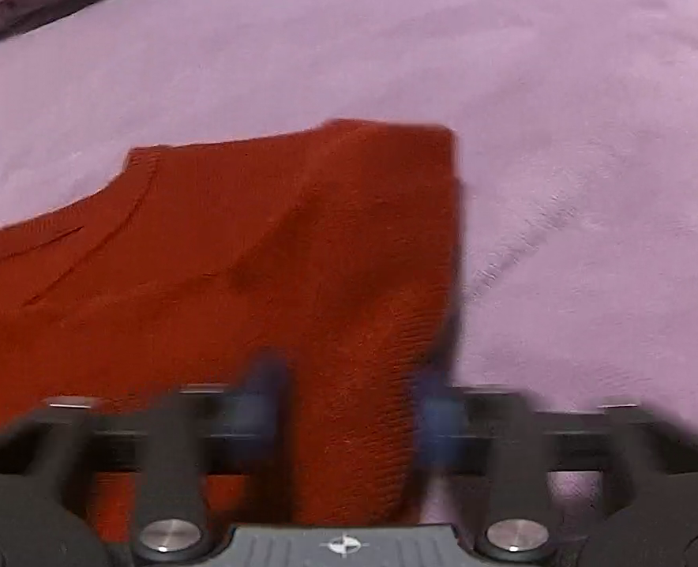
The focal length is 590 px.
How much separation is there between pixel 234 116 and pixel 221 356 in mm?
173

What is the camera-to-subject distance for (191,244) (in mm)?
216

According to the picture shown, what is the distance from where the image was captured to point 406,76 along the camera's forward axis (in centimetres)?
27.3

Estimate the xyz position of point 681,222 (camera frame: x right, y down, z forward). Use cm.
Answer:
(10.9, -1.8, 17.1)

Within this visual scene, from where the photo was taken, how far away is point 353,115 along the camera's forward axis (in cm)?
26.0

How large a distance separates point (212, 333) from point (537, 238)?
105 millimetres

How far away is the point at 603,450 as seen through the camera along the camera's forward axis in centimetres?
8.5

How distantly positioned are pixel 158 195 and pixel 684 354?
0.686ft

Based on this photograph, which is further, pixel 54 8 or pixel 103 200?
pixel 54 8

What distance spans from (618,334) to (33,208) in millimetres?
284

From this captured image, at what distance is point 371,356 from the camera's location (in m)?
0.139

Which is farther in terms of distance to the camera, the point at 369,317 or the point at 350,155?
the point at 350,155

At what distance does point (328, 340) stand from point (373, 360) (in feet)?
0.042

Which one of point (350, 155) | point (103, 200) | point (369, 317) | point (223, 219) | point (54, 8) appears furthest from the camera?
point (54, 8)

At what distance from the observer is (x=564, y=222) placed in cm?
18.5

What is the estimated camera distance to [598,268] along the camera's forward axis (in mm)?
170

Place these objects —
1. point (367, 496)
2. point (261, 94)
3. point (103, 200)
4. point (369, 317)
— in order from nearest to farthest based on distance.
1. point (367, 496)
2. point (369, 317)
3. point (103, 200)
4. point (261, 94)

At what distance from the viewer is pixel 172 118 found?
0.309 m

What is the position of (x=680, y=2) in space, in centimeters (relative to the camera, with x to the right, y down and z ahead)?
(18.4, -15.0, 25.9)

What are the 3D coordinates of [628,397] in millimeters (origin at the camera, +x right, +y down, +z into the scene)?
(73, 31, 140)

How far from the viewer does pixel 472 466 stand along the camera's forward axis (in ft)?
0.312

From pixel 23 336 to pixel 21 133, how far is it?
0.254 m
